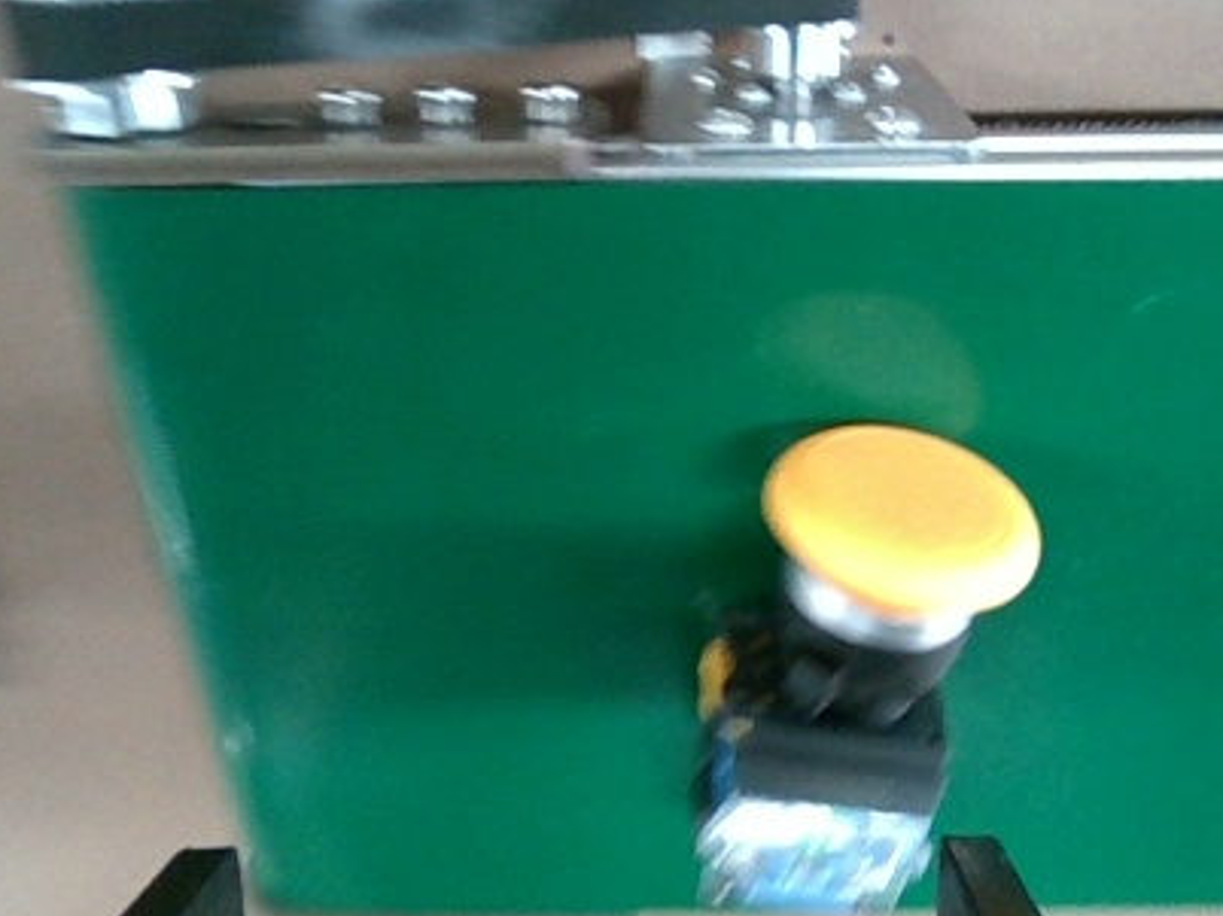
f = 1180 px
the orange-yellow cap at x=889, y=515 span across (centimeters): 2.8
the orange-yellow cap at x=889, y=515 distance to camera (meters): 0.176
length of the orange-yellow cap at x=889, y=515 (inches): 1.6
